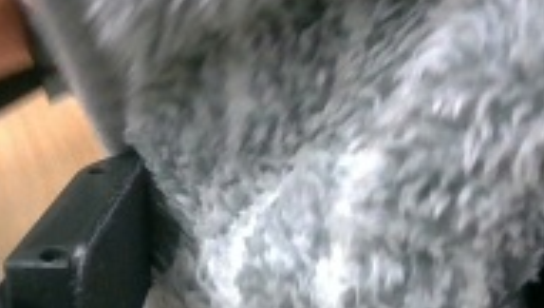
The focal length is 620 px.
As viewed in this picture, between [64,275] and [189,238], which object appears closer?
[64,275]

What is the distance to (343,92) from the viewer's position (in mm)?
80

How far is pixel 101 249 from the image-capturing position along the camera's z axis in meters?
0.075

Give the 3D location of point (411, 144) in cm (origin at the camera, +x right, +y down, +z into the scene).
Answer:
(1.7, -0.1, 7.6)

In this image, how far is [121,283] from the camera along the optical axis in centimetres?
8.2

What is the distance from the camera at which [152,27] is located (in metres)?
0.078

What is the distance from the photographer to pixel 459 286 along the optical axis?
78 millimetres

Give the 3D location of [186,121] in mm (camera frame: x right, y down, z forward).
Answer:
(-12, -4, 86)

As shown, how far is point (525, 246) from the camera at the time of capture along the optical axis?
3.06 inches

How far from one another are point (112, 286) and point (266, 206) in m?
0.023

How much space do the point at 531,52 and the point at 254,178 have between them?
38 mm

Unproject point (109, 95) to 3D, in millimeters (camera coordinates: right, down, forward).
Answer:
(-23, -8, 86)

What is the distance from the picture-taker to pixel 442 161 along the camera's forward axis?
7.5cm

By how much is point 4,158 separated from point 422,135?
41.0 cm

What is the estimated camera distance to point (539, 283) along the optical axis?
8.2cm

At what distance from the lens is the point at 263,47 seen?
0.081 meters

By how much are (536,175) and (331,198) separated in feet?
0.080

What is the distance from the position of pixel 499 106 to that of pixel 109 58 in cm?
5.0

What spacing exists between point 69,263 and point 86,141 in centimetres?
35.5
